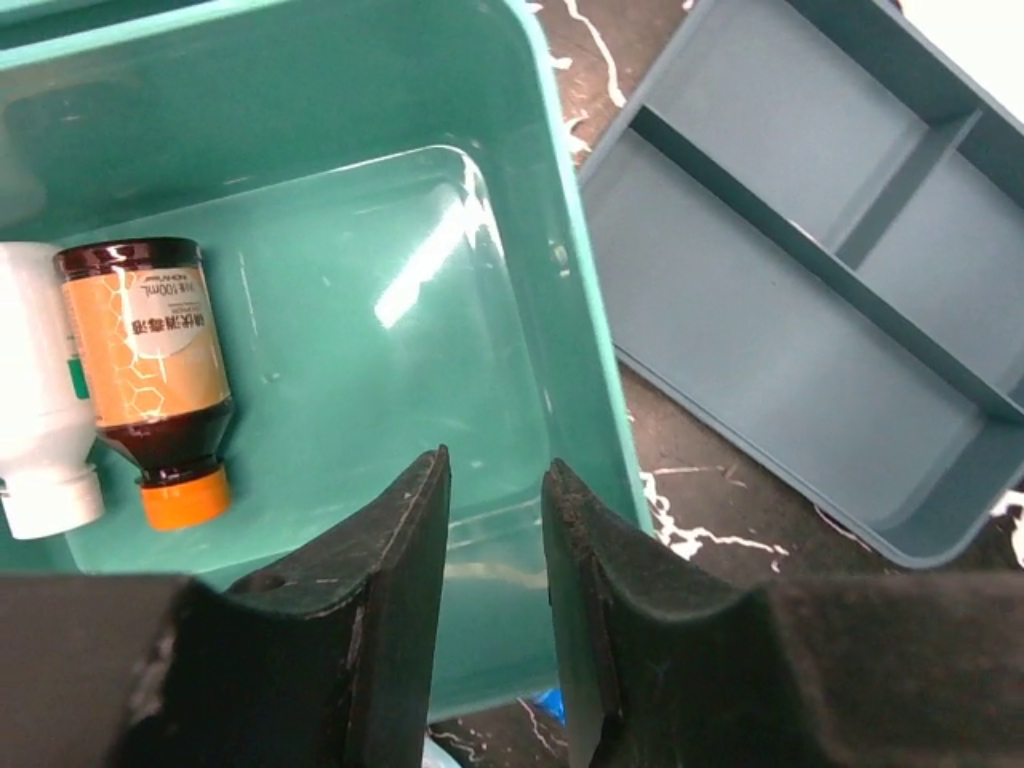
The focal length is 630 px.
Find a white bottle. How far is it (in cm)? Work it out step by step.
Location: (52, 496)
Opposite edges: (51, 247), (51, 533)
Size in the image = 533 − 247 = 286 px
Actual size ≈ 9.7 cm
Distance = focal length × actual size / size in the image = 630 × 9.7 / 286 = 21.4 cm
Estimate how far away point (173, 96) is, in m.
0.146
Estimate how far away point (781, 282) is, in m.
0.256
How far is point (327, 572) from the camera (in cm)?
7.7
